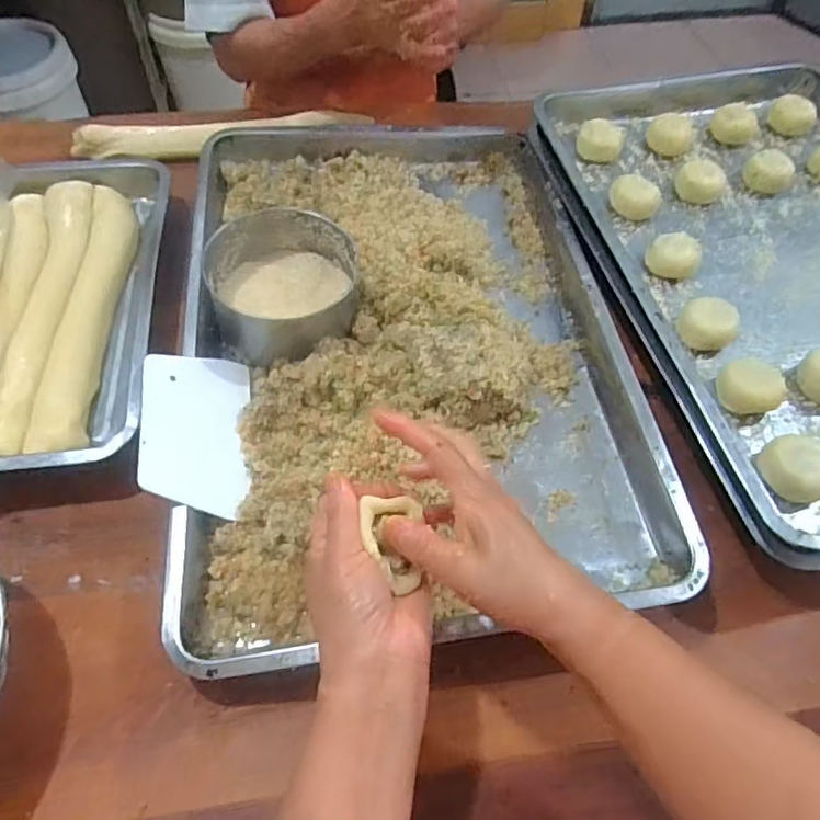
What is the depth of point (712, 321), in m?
0.56
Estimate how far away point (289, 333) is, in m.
0.55
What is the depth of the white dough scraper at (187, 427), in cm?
52.0
